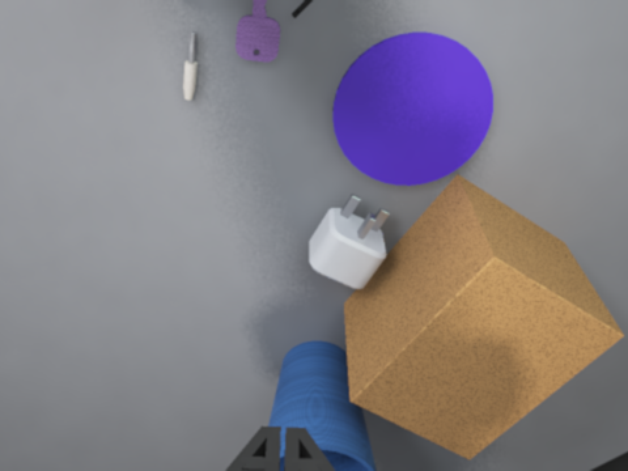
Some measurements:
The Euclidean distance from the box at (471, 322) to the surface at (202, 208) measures 8 in.
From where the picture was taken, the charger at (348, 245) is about 15 in away.
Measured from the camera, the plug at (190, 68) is 14 in away.
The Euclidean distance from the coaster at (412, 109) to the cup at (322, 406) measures 8 in.
